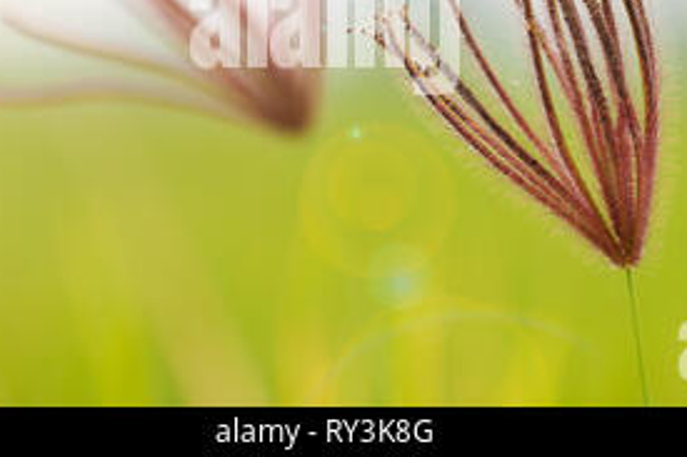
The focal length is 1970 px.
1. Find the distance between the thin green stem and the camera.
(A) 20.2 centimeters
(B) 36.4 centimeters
B
